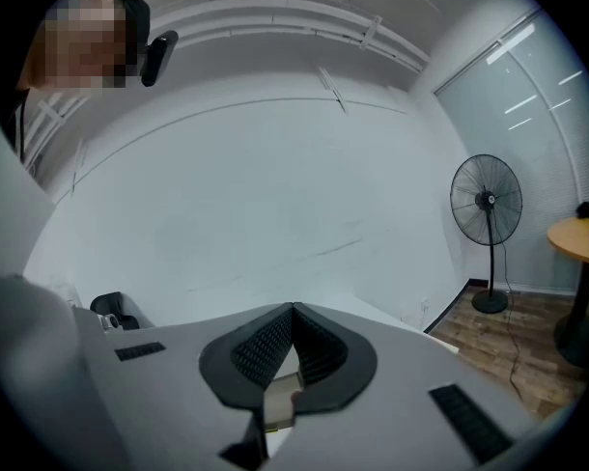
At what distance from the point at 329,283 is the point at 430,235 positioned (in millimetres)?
997

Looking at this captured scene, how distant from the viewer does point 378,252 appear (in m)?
0.857

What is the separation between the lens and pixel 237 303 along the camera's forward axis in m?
0.696

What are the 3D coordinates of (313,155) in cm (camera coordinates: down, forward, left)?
(-49.4, 82.9, -11.7)

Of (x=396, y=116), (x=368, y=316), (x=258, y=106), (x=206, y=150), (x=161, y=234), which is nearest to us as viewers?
(x=368, y=316)

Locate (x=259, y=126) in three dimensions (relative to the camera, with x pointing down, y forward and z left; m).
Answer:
(-0.693, 0.785, 0.226)

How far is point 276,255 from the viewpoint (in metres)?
0.750

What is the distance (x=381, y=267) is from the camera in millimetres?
853

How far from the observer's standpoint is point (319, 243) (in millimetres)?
793

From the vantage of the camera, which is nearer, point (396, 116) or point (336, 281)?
point (336, 281)

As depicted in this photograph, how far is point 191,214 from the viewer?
0.687 metres

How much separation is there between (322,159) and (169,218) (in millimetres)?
971

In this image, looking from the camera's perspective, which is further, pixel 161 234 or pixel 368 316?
pixel 161 234

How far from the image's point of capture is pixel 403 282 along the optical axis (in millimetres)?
880

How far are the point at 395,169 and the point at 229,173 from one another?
1.184 m

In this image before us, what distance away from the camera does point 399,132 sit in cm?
100.5

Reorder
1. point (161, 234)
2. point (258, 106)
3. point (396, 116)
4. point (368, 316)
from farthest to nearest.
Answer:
point (396, 116), point (258, 106), point (161, 234), point (368, 316)

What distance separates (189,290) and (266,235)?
0.516 m

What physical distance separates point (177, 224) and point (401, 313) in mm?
1576

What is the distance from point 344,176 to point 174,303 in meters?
1.258

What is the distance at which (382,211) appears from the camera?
88.4cm

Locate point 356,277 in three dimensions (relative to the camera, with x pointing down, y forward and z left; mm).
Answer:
(253, 817, -372)

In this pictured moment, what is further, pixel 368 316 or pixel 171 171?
pixel 171 171
